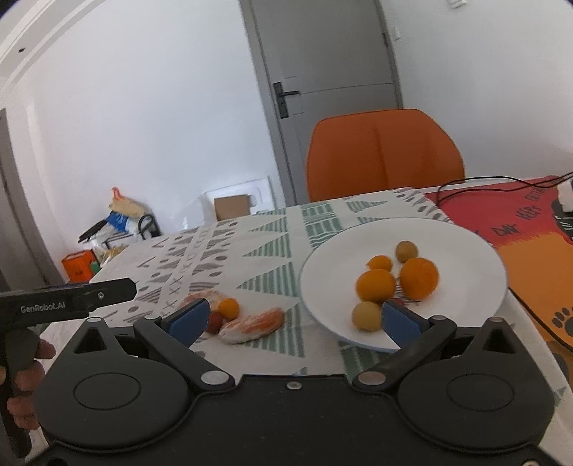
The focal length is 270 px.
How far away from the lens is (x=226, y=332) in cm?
24.2

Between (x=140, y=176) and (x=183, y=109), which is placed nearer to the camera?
(x=183, y=109)

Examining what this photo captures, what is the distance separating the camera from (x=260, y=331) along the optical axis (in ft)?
0.80

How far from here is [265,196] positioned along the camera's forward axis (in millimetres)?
1755

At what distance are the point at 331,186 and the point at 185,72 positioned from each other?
1.42 m

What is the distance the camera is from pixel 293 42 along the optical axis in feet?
4.36

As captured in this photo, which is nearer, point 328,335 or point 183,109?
point 328,335

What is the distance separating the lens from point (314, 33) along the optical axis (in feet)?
4.27

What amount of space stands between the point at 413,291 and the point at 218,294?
0.21 m

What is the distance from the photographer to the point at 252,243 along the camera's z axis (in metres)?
0.43

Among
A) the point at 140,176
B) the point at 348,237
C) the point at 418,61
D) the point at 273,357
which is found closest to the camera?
the point at 273,357

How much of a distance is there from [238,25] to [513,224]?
176.8 cm

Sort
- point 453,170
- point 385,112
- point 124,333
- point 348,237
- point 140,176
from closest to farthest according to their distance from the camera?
1. point 124,333
2. point 348,237
3. point 453,170
4. point 385,112
5. point 140,176

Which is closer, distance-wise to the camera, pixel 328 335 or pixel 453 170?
pixel 328 335

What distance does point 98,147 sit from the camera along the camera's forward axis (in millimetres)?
1575

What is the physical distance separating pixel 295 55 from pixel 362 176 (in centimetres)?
114.9

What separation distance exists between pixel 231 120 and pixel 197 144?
28.2 centimetres

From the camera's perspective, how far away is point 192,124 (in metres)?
1.56

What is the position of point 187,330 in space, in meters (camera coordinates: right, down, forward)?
(-0.047, 0.040, 0.104)

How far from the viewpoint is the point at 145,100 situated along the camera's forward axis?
1464 millimetres

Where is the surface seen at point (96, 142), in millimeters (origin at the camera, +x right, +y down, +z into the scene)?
(-1538, -730, 1559)

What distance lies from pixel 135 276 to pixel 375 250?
401mm

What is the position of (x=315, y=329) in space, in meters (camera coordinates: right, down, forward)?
(0.020, 0.088, 0.244)
